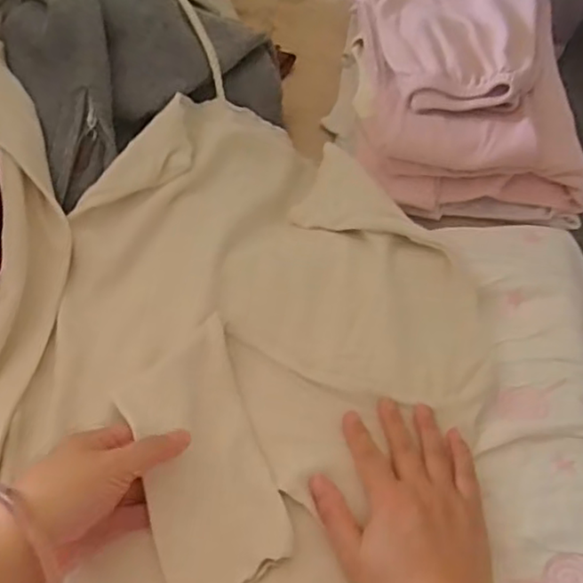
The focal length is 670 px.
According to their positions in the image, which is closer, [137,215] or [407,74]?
[137,215]

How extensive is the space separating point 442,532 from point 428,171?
339 millimetres

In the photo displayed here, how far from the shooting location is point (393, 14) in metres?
0.740

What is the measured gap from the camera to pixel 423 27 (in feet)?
2.303

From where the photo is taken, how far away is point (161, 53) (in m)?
0.607

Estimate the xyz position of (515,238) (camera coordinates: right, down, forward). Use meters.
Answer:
(0.202, -0.048, 0.602)

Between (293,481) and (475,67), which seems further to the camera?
(475,67)

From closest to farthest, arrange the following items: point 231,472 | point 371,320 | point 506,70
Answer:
point 231,472 < point 371,320 < point 506,70

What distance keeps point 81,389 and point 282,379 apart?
15.1 cm

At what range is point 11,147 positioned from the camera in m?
0.557

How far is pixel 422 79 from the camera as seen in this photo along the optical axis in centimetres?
64.1

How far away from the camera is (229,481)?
0.448 meters

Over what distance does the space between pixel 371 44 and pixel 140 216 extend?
13.14 inches

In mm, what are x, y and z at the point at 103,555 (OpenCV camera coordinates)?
(-117, 165, 417)

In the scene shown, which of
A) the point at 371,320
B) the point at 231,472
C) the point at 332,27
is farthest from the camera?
the point at 332,27

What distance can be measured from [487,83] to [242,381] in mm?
354

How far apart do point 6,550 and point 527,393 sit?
1.208ft

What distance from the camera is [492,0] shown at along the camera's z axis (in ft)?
2.471

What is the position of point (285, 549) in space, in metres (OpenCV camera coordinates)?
(-0.004, 0.164, 0.423)

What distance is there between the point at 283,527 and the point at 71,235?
30.3cm

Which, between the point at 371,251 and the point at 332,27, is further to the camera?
the point at 332,27

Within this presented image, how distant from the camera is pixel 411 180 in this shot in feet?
2.074

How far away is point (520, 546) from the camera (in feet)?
1.429
